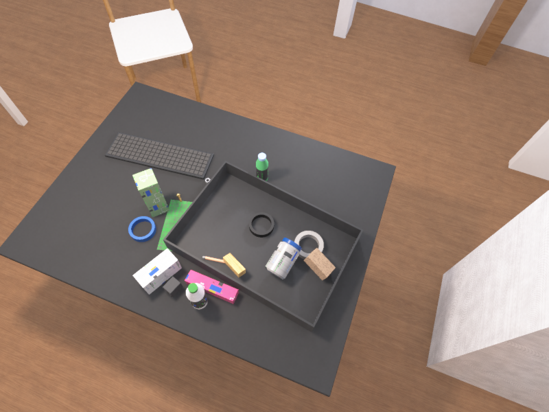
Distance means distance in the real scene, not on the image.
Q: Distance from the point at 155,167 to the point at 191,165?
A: Roughly 0.15m in a straight line.
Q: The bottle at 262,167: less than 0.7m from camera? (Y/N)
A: N
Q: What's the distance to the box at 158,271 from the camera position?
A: It's roughly 1.29m from the lens.
